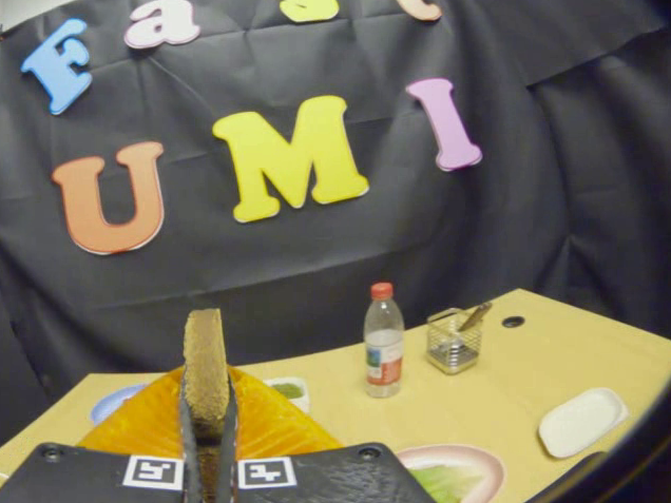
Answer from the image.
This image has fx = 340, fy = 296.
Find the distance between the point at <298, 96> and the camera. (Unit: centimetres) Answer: 81.7 centimetres
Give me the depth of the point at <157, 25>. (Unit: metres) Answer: 0.682 metres
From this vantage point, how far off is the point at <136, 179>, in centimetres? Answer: 73.6 centimetres
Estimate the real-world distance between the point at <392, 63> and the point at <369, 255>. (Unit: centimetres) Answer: 64.1 centimetres
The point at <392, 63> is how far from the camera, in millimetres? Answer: 861 millimetres
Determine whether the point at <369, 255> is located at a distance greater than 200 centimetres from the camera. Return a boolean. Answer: False
